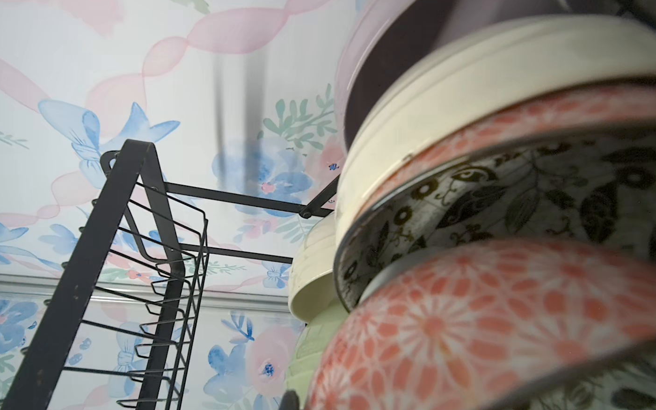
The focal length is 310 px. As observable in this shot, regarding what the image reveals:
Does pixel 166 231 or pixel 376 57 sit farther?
pixel 166 231

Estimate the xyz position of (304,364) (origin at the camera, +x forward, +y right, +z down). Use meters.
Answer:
(0.173, -0.014, 0.085)

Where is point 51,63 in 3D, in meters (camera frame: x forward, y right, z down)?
(0.302, -0.267, -0.127)

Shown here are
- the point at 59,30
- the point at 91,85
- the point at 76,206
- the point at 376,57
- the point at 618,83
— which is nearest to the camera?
the point at 618,83

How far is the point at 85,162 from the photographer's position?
400 mm

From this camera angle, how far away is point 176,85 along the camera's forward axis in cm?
32.1

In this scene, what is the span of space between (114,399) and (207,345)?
0.613 feet

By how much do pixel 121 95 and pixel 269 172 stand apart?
0.176m

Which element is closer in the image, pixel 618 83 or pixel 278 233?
pixel 618 83

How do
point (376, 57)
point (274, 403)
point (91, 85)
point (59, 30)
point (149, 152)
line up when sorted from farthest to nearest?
point (274, 403) → point (91, 85) → point (59, 30) → point (149, 152) → point (376, 57)

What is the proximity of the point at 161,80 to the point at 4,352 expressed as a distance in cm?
65.0

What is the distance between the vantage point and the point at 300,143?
379mm

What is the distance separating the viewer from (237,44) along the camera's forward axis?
292 millimetres

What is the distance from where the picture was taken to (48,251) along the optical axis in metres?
0.558

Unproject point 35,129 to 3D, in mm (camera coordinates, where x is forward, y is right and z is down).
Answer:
(360, -344, -81)

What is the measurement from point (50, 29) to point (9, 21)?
1.32 inches

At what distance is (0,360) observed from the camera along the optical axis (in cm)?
55.4

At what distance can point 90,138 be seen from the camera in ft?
1.216

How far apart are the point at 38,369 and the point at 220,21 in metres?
0.263

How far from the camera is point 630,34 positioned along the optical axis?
0.081 meters

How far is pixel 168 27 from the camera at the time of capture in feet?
0.919

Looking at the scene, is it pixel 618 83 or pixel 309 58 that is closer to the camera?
pixel 618 83

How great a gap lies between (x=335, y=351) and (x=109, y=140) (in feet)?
1.346
